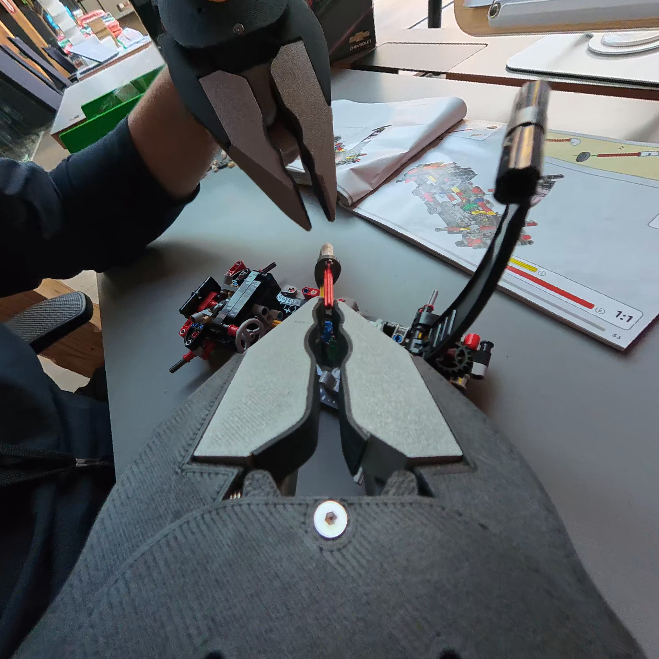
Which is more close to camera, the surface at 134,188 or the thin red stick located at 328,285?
thin red stick located at 328,285
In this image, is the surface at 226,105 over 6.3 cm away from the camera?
Yes
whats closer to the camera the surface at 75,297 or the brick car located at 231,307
brick car located at 231,307
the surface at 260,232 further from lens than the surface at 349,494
Yes
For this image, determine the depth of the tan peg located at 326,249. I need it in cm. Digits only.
16.4
